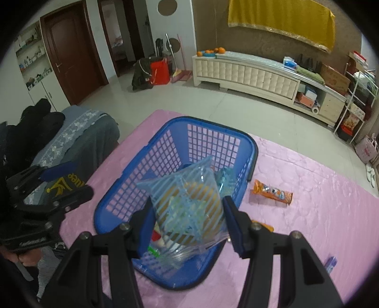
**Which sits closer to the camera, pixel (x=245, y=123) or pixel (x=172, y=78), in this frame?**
pixel (x=245, y=123)

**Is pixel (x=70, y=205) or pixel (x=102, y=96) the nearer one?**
pixel (x=70, y=205)

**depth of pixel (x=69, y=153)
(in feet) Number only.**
1.6

